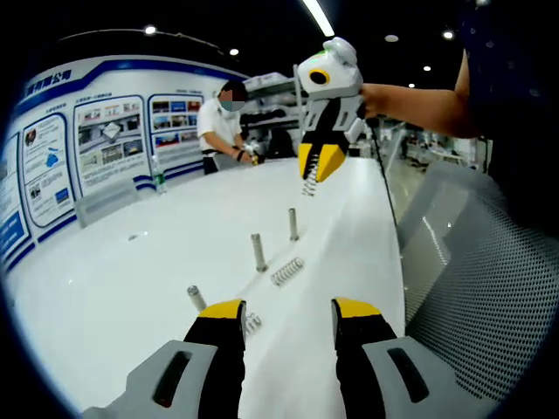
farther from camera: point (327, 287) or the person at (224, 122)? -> person at (224, 122)
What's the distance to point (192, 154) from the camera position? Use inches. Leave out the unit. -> 93.0
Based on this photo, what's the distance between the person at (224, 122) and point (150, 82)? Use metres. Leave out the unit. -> 1.426
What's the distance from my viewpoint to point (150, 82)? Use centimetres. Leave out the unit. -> 141.5
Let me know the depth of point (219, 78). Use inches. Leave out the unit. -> 95.8
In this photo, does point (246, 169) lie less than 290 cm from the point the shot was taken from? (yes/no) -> Yes.
